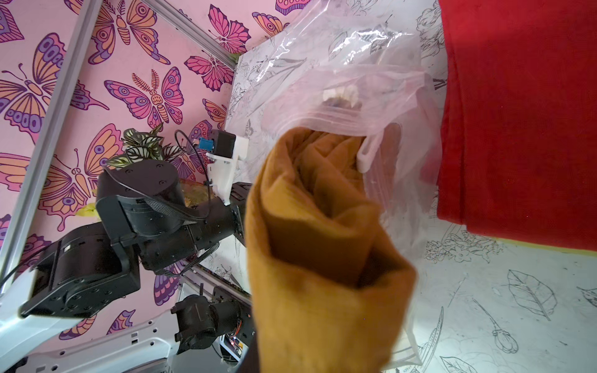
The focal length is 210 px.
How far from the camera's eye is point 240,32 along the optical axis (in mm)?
715

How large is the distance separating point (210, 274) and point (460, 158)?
2.174 ft

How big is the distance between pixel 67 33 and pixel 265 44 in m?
0.499

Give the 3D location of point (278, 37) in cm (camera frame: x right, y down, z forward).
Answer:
(-4.7, -41.5, 64.4)

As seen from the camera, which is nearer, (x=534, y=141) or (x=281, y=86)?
(x=534, y=141)

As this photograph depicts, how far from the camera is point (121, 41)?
589mm

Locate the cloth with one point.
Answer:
(322, 258)

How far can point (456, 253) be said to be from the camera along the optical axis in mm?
283

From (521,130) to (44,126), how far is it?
2.660 feet

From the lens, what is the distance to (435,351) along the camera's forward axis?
277 mm

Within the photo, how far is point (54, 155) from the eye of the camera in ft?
1.648

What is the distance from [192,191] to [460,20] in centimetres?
63.3

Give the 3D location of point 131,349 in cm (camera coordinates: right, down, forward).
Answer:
(-26.7, 25.7, 34.6)

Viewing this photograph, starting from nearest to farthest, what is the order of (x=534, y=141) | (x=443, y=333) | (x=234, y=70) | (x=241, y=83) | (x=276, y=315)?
(x=276, y=315) < (x=534, y=141) < (x=443, y=333) < (x=241, y=83) < (x=234, y=70)

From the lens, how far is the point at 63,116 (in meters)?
0.491

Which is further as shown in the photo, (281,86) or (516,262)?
(281,86)

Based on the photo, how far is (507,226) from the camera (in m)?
0.174

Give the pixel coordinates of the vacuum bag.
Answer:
(355, 81)

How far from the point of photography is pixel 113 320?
601 millimetres
